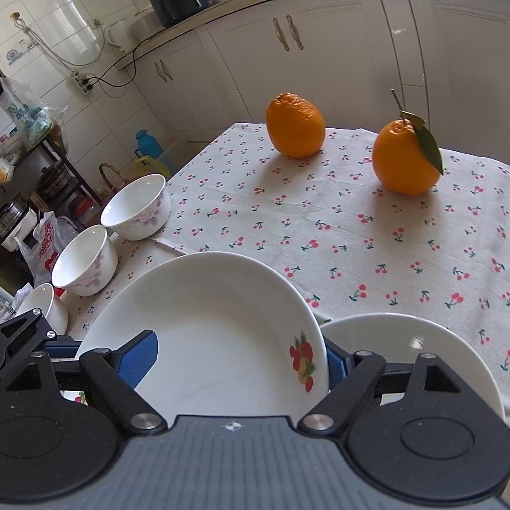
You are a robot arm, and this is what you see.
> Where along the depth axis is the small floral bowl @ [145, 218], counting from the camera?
Roughly 37.4 centimetres.
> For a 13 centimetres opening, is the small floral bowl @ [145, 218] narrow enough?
Yes.
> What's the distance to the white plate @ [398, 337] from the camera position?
Roughly 17.0 centimetres.
